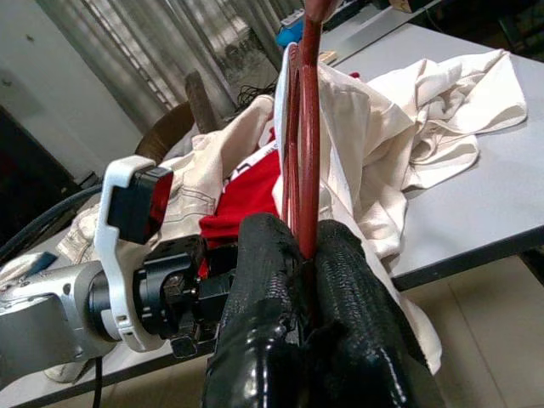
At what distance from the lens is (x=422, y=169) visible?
11.72 inches

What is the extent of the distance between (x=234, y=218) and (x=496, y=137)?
24.9 cm

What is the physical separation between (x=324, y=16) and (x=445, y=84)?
297mm

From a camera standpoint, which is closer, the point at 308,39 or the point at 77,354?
the point at 308,39

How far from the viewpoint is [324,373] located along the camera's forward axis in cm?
5.8

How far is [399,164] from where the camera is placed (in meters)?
0.289

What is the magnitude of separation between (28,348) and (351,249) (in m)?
0.196

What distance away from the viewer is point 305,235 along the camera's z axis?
0.079 meters

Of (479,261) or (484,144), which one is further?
(484,144)

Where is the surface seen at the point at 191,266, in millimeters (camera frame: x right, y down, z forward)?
(-46, 36, 189)

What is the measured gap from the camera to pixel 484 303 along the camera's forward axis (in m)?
0.904

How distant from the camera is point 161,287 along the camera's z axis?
0.183m

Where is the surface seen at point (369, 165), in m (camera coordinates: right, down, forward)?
(0.081, -0.030, 0.290)

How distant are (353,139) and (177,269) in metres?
0.139

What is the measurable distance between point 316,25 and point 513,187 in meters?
0.238

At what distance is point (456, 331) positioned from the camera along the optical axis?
0.895m

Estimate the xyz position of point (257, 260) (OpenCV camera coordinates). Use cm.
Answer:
(-0.3, 1.2, 6.8)

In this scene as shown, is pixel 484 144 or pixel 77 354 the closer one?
pixel 77 354

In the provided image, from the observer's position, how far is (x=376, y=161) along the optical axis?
29.3 centimetres

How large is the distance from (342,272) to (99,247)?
0.502ft

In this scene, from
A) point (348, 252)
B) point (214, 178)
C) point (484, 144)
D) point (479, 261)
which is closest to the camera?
point (348, 252)

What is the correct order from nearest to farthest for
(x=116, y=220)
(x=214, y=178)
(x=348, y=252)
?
(x=348, y=252) → (x=116, y=220) → (x=214, y=178)

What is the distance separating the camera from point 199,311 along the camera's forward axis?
0.613 ft
